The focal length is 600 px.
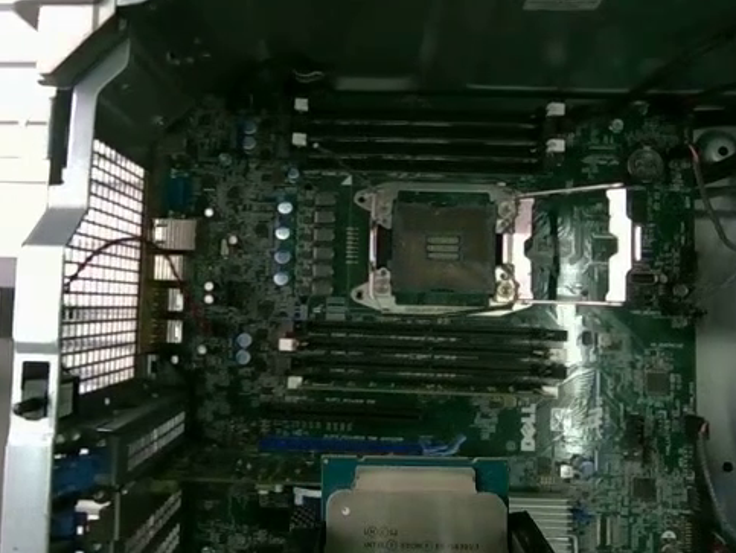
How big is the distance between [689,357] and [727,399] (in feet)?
0.129

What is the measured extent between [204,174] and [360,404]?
0.162 meters

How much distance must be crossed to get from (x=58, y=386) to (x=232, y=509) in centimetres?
17.4

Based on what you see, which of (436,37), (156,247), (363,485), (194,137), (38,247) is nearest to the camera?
(363,485)

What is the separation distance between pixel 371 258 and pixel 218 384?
11.4 centimetres

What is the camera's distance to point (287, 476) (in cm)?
28.1

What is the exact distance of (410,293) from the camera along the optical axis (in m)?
0.347

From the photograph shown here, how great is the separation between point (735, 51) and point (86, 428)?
0.331 m

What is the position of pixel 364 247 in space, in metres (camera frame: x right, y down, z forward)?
(-0.002, -0.017, 0.348)

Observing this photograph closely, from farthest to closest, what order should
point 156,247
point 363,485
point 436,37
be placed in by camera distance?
point 156,247 > point 436,37 > point 363,485

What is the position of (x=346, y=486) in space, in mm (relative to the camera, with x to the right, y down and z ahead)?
(-5, 48, 138)

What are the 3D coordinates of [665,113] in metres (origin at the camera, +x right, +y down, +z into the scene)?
(0.171, -0.095, 0.356)

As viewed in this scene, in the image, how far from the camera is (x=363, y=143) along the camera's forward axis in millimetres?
350

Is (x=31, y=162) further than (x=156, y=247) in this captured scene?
Yes

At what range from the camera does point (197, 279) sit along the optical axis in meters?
0.343

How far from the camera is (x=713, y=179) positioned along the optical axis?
368 mm

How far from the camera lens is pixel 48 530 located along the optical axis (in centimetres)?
19.5

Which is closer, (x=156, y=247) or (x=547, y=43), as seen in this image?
(x=547, y=43)

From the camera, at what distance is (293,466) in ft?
0.964

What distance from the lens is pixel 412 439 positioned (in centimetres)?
34.5

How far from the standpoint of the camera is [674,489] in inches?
13.63

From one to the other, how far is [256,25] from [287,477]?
0.675 ft

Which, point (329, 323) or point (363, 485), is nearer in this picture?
point (363, 485)
